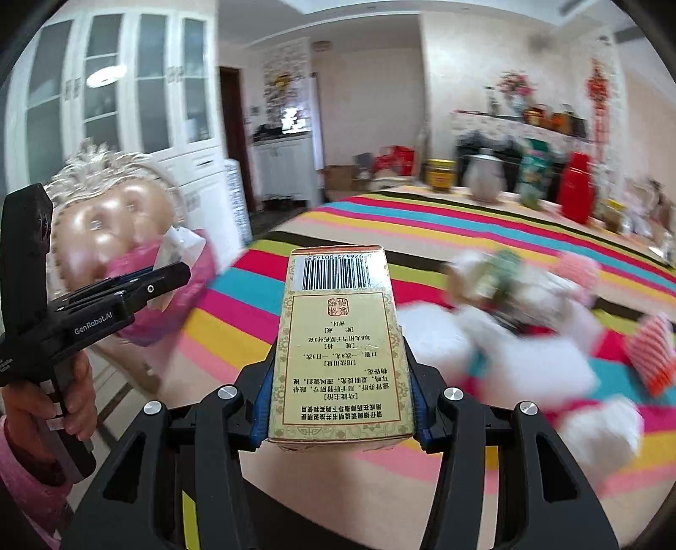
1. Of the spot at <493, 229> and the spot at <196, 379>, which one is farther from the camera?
spot at <493, 229>
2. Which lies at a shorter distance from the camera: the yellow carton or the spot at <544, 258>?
yellow carton
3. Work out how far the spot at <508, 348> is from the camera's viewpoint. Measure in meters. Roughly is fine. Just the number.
0.16
